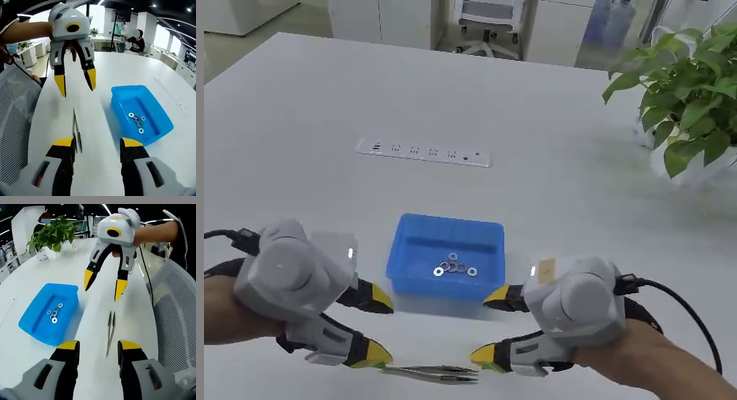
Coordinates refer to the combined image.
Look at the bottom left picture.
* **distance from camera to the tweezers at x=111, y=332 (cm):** 20
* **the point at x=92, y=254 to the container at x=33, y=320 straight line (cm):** 25
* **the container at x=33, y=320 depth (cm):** 20
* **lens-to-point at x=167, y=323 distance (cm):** 20
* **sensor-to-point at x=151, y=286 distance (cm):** 31
